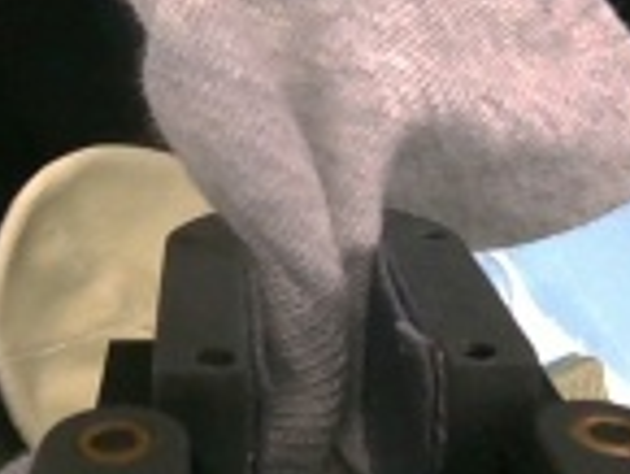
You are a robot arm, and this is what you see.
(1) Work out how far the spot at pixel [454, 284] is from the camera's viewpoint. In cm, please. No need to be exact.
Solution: 9 cm
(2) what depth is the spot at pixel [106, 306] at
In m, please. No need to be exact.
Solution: 0.20 m
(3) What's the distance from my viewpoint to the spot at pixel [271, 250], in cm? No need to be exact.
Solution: 10 cm
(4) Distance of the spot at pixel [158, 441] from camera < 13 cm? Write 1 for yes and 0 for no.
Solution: 1
